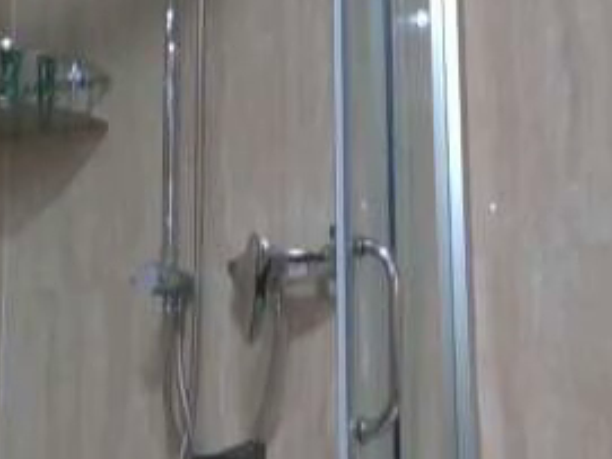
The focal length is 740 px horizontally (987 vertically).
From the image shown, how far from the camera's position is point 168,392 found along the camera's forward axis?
1206 mm

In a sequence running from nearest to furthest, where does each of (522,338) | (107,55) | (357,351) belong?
(357,351), (522,338), (107,55)

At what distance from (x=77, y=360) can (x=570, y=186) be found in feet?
2.72

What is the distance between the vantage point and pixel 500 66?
1090mm

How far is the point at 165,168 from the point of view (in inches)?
48.93

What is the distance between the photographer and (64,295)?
130.3cm

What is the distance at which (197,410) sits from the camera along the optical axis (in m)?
1.19

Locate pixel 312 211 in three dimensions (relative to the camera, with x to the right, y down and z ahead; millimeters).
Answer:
(14, -22, 1151)

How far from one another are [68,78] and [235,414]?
19.47 inches

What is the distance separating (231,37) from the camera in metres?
1.23

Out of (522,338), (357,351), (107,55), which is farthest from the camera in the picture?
(107,55)

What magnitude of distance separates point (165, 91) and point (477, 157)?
20.71 inches

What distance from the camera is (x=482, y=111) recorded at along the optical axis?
108.6 centimetres

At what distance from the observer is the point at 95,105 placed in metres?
1.30

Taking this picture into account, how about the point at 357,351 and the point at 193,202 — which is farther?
the point at 193,202

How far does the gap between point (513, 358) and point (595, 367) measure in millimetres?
115

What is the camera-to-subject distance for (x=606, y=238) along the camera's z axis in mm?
1011

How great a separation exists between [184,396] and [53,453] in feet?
0.84

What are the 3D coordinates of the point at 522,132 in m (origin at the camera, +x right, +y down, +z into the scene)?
(0.328, -0.111, 1.071)

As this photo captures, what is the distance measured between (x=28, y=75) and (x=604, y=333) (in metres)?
0.93

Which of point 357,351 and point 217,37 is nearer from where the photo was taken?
point 357,351

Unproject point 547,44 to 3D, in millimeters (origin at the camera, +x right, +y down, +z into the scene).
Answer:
(367, -211, 1069)

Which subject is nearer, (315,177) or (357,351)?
(357,351)
